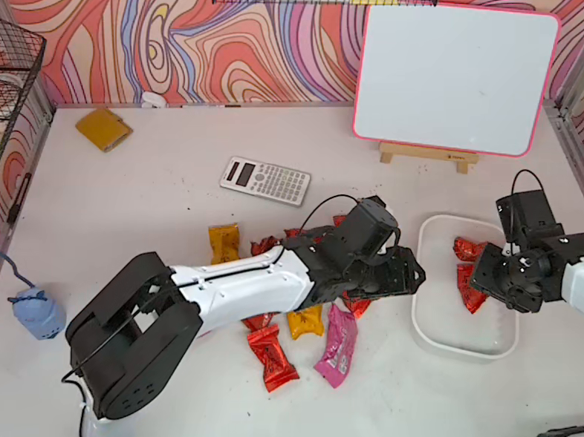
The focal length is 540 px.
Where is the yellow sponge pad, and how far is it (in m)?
(102, 125), 1.181 m
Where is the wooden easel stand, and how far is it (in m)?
(462, 159), 1.066 m
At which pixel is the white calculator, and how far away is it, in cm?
(281, 183), 107.3 cm
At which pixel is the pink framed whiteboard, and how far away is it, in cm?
(440, 76), 103.2 cm
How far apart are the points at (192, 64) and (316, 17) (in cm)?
28.7
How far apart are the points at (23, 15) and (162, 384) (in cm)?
85.3
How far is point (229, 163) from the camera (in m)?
1.111
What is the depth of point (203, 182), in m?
1.089
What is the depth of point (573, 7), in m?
1.090
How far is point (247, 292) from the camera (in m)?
0.553
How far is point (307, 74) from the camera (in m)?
1.213
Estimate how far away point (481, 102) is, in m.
1.046
